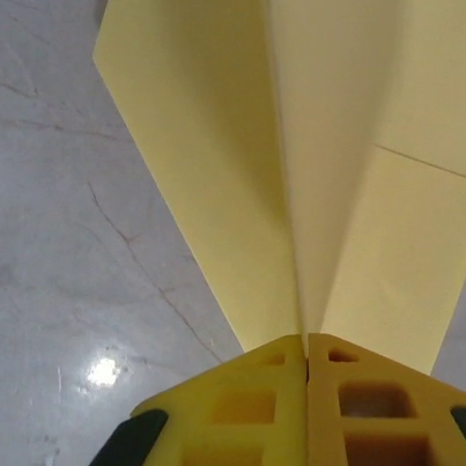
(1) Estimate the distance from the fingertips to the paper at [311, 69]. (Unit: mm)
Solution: The straight-line distance between the gripper tips and the paper at [311, 69] is 63 millimeters.
